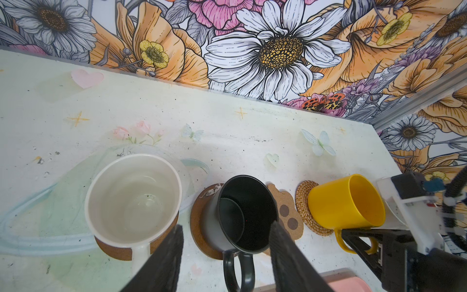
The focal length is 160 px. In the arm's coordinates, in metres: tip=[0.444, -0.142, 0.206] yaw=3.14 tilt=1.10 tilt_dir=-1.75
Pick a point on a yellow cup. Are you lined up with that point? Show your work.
Yellow cup: pixel (346, 202)
Spot straight below the gripper: (183, 252)
Error right in the image: about 0.238 m
Error up in the image: about 0.060 m
Image right, in the arm's axes = (cos(yaw), sin(yaw)) = (cos(3.14), sin(3.14)) = (-1.000, 0.002)
Image up, in the arm's axes = (-sin(yaw), cos(yaw)) = (-0.002, -1.000)
Move = error right * image right + error up * image up = 0.238 * (-1.000, 0.002) + 0.060 * (-0.002, -1.000) = (-0.238, -0.060) m
Goal = tip + move = (0.444, -0.142) + (-0.238, -0.060) = (0.206, -0.202) m
Distance to move = sqrt((-0.238)^2 + (-0.060)^2) = 0.245 m
Lined up (within 0.02 m)? 0.245 >= 0.02, so no
